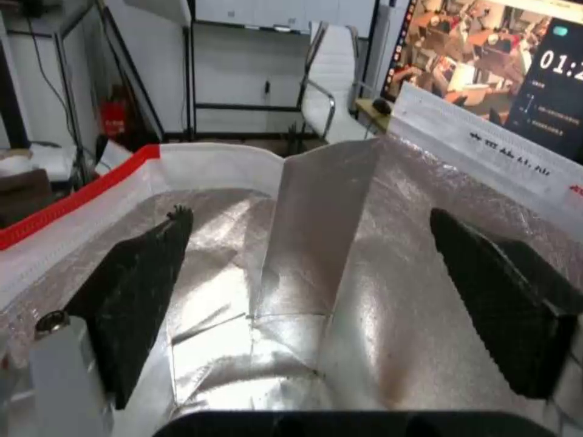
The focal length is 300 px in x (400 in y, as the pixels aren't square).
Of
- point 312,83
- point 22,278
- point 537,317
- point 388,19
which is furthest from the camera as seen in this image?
point 388,19

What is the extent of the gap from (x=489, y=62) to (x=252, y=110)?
2275mm

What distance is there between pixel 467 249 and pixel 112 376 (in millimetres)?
112

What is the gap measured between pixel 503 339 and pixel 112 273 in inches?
4.38

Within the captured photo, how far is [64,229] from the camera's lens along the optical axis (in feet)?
0.526

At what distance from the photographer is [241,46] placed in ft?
8.792

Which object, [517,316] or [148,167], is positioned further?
[148,167]

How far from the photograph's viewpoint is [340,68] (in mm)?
2344

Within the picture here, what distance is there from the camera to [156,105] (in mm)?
2648

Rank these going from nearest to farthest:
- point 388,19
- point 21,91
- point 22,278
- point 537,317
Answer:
point 537,317 < point 22,278 < point 21,91 < point 388,19

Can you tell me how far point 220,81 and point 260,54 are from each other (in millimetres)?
421

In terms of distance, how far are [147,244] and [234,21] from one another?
2585mm

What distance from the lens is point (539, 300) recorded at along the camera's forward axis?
7.3cm

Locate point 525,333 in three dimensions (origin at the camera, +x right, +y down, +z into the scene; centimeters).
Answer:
(6.1, 2.3, 7.7)

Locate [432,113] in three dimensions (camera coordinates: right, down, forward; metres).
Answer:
(0.109, -0.060, 0.231)

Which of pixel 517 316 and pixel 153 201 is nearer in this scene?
pixel 517 316

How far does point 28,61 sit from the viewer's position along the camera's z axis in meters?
1.299

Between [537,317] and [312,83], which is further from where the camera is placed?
[312,83]

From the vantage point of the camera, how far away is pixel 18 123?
105.4 cm

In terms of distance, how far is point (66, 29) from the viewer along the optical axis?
1.471 m

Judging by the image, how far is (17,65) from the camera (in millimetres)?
1283

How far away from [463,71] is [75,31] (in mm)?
1933

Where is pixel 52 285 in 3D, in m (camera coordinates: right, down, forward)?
(-0.135, 0.029, 0.165)
